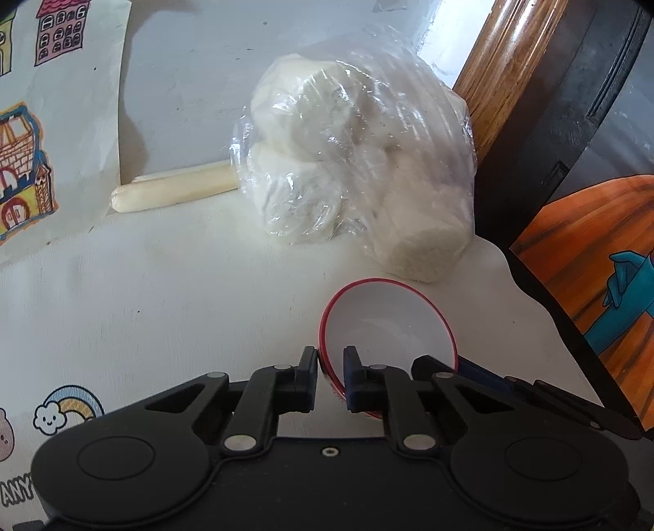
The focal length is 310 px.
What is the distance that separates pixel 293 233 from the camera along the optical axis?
234 millimetres

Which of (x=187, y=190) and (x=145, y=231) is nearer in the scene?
(x=145, y=231)

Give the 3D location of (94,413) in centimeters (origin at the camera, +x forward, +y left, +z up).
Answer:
(12.2, 13.2, -7.4)

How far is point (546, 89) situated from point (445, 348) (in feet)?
1.566

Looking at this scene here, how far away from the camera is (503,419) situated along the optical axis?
0.062 meters

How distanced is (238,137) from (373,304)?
15.1 centimetres

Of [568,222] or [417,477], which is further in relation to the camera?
[568,222]

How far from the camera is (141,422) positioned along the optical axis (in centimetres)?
5.9

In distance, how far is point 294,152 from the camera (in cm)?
18.6

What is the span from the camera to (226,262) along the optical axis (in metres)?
0.215

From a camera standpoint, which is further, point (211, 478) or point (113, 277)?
point (113, 277)

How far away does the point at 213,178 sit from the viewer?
0.240 m

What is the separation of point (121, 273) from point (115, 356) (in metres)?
0.063

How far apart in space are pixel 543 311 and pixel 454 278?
0.470 ft

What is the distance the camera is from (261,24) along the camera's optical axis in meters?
0.175

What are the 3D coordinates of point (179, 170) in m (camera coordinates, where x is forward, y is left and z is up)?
(0.228, 0.130, 0.096)

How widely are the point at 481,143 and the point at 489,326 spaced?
222 mm

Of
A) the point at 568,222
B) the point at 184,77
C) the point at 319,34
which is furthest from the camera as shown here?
the point at 568,222

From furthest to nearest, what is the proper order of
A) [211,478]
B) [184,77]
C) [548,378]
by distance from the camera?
[548,378] → [184,77] → [211,478]

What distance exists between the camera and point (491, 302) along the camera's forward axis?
28.0 cm

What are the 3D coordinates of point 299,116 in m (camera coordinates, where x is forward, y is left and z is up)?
(0.165, 0.019, 0.100)

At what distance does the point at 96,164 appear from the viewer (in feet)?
0.553

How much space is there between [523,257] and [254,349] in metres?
0.570
